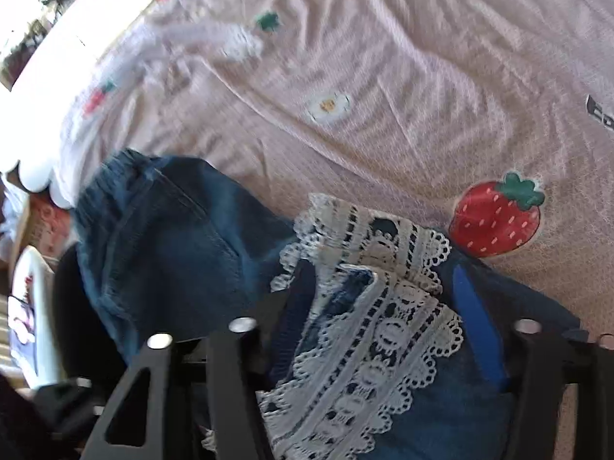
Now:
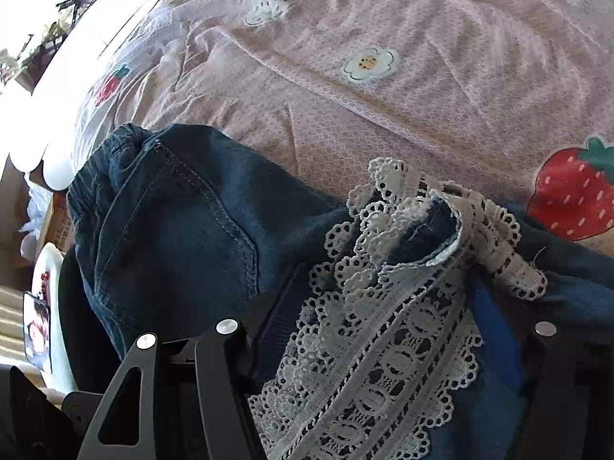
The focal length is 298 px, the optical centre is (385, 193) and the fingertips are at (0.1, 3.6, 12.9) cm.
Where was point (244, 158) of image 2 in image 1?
[230, 188]
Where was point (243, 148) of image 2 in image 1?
[228, 179]
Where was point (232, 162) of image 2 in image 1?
[220, 191]
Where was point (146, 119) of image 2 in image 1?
[136, 140]
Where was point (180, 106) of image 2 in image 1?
[168, 132]
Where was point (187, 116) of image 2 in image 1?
[176, 142]
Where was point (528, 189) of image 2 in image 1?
[449, 214]
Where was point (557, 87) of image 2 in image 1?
[484, 129]
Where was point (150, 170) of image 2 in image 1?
[154, 195]
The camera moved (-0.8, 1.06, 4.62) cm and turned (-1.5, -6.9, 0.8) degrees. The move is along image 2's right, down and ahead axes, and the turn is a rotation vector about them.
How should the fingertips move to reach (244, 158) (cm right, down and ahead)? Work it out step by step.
Same point in image 1: (230, 188)
Lens distortion: too large to triangulate
Depth ≈ 13.6 cm
Right of the camera ≈ -7.1 cm
Down from the camera ≈ -1.8 cm
From the fingertips = (right, down, depth) - fingertips = (-7.1, -1.8, 13.6) - (0.1, 3.6, 12.9) = (-7.2, -5.4, 0.7) cm
Between the fingers? no
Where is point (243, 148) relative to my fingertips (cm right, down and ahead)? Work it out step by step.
Same point in image 1: (228, 179)
Lens distortion: too large to triangulate
Depth ≈ 14.3 cm
Right of the camera ≈ -7.5 cm
Down from the camera ≈ -2.4 cm
From the fingertips = (right, down, depth) - fingertips = (-7.5, -2.4, 14.3) - (0.1, 3.6, 12.9) = (-7.6, -6.0, 1.4) cm
Between the fingers? no
